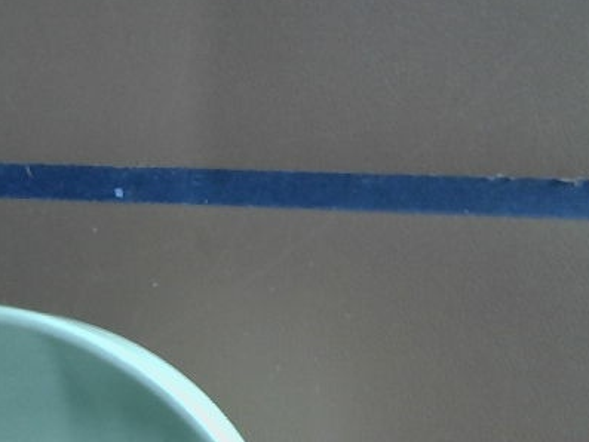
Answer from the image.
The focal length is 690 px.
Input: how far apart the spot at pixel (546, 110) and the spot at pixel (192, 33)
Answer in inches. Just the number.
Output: 3.7
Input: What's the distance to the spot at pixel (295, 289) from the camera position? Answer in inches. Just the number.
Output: 7.2
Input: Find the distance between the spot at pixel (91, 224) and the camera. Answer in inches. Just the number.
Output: 7.4
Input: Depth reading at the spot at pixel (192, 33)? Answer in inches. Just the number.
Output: 7.3
